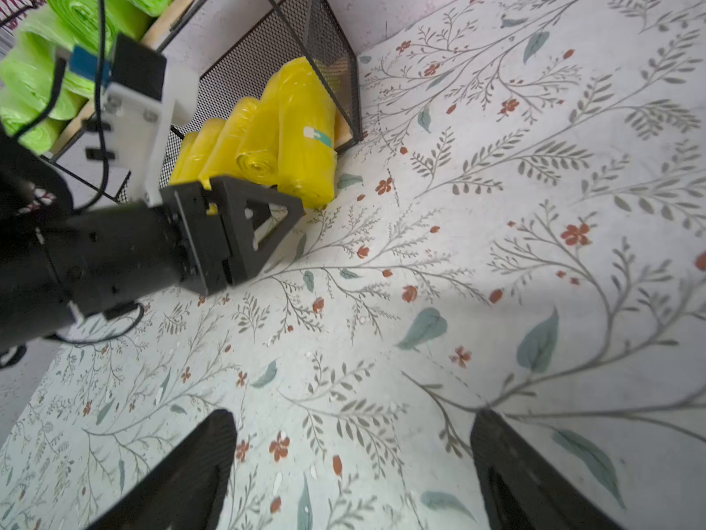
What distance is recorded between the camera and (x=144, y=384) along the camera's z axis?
1.065 feet

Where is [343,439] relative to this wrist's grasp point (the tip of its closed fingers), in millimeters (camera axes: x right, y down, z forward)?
(-6, 49, 85)

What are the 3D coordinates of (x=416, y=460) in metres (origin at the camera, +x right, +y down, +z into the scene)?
(0.033, 0.094, 0.156)

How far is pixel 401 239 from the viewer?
0.223 meters

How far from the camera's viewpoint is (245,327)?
0.903 ft

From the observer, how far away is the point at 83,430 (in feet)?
1.156

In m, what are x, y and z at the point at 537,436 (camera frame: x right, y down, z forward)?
(0.083, 0.072, 0.135)

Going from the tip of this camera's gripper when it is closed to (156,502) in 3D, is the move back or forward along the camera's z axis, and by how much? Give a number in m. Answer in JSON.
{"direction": "back", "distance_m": 0.034}

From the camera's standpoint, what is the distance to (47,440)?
0.389m

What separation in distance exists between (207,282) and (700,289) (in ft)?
0.823

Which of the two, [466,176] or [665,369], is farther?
[466,176]

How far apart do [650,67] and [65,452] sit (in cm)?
63.4

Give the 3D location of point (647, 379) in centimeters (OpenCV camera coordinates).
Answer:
(12.2, 4.4, 12.4)

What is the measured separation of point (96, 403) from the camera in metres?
0.362

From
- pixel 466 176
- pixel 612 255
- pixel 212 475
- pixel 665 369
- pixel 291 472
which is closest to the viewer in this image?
pixel 212 475

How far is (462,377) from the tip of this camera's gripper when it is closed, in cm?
8.8

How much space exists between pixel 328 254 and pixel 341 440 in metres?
0.134

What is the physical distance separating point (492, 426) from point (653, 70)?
22.8cm

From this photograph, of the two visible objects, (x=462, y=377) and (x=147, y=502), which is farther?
(x=462, y=377)

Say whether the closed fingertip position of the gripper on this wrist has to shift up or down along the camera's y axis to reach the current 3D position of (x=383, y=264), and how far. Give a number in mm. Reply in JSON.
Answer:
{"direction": "up", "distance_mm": 50}

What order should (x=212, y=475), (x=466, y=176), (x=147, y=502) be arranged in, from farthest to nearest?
(x=466, y=176)
(x=212, y=475)
(x=147, y=502)

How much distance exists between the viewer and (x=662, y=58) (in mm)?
177

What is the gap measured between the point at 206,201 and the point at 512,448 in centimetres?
19.8

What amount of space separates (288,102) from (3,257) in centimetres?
22.4

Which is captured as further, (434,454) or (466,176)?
(466,176)

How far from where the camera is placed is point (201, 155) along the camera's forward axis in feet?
1.202

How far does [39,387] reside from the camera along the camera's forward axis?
486mm
